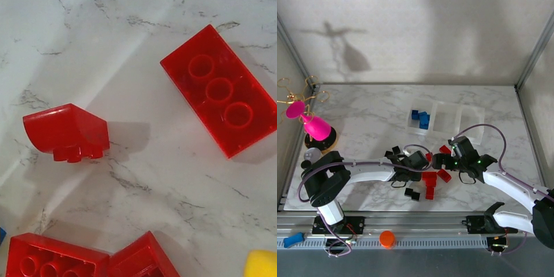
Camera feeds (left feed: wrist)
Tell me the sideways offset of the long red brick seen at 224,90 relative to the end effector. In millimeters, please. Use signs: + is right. +58
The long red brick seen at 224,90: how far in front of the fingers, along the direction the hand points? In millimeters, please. 71
